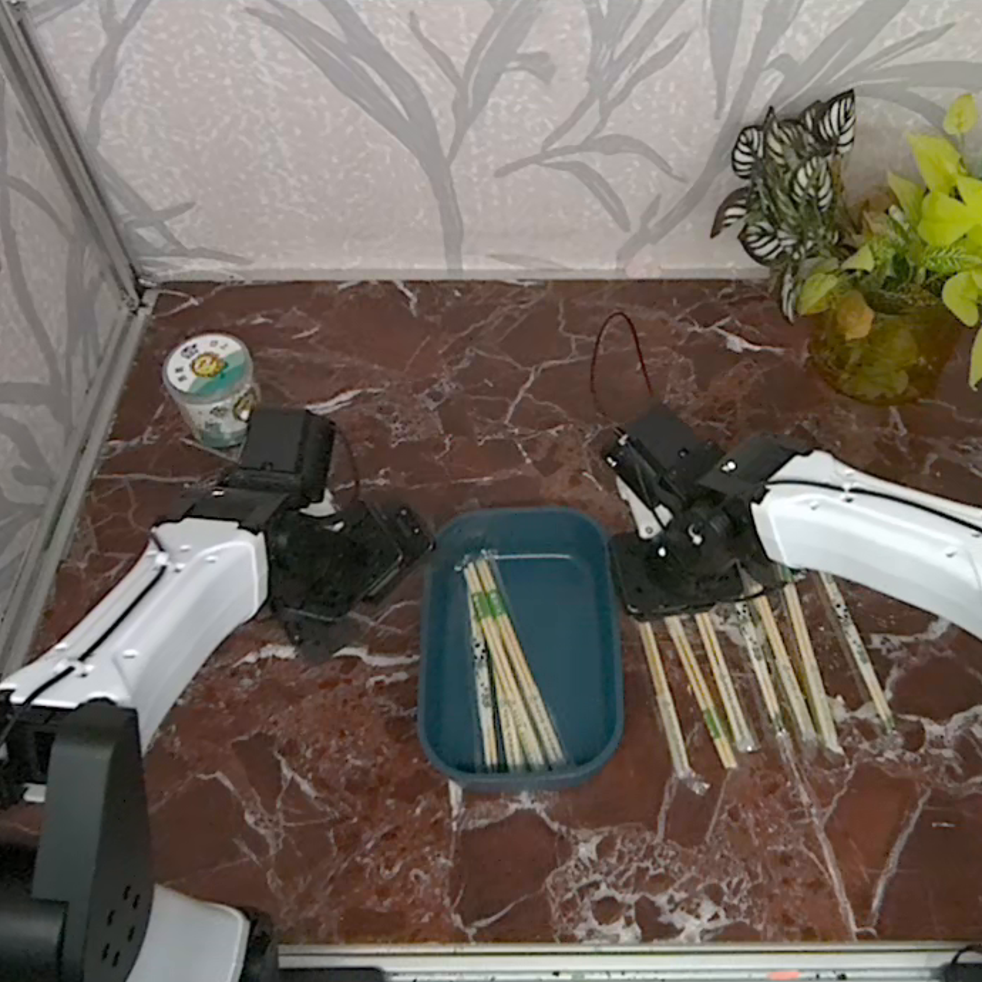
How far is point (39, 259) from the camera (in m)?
1.089
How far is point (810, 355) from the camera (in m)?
1.157
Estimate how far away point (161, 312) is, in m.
1.208
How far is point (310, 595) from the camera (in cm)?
75.9
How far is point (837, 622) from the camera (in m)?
0.952
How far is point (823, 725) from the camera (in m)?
0.890
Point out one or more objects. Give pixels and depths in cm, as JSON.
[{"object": "potted green plant", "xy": [878, 281], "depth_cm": 98.0}, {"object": "small printed tin can", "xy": [208, 376], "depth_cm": 103.2}]
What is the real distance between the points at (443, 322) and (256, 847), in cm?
57.0
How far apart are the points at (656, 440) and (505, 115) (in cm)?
49.7
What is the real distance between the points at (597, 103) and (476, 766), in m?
0.660
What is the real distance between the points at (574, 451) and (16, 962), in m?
0.709
